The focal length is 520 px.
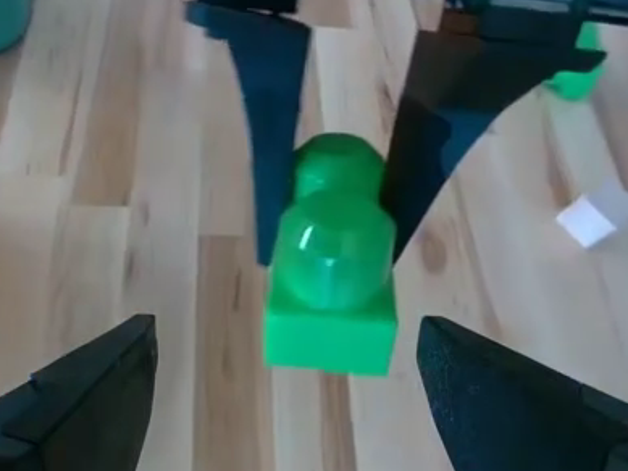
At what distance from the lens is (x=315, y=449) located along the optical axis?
282 mm

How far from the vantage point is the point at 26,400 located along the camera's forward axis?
6.3 cm

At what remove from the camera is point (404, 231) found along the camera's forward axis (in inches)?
6.43

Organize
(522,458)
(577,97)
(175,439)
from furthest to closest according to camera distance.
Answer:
(577,97) → (175,439) → (522,458)

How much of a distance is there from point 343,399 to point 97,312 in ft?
0.492

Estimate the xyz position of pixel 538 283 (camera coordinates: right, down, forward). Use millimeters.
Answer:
(146, 32, 361)

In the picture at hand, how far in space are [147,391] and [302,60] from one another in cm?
8.7

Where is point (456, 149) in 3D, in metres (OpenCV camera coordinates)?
(0.038, -0.024, 0.150)

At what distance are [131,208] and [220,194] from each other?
59 millimetres

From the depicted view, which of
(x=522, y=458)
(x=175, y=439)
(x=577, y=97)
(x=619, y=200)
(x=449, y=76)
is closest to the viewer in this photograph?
(x=522, y=458)

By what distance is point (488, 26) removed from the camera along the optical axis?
131mm

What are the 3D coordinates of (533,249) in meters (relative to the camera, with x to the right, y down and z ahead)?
(0.147, 0.010, 0.373)

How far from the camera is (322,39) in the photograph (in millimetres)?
429

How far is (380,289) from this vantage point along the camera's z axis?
5.21 inches

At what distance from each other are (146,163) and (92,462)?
0.984 feet

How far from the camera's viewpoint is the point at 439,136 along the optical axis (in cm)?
14.9

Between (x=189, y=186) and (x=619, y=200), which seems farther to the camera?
(x=619, y=200)

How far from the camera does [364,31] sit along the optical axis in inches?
17.43

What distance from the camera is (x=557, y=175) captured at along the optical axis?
40.8 centimetres

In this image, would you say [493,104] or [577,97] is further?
[577,97]

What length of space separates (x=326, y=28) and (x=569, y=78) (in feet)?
0.629

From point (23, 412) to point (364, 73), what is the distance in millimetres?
396

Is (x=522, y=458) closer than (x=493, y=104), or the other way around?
(x=522, y=458)
